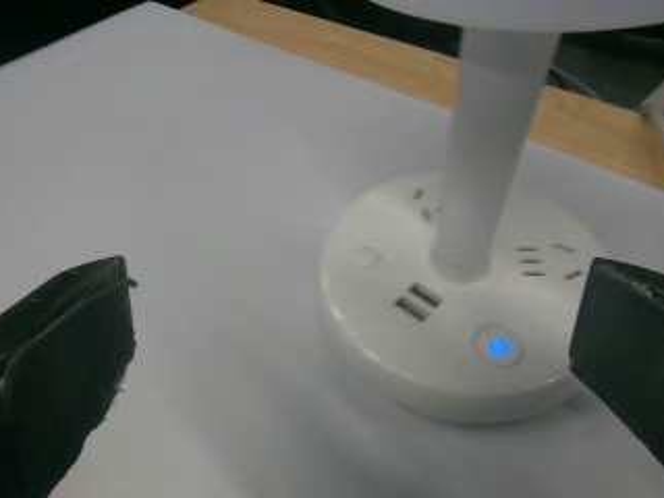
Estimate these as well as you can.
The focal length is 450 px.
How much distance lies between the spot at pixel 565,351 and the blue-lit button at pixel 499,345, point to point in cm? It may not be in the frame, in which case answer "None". 2.2
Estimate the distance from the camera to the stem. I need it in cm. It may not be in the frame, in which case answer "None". 13.7
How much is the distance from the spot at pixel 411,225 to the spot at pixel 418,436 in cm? 8.7
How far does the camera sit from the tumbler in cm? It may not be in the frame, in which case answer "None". None
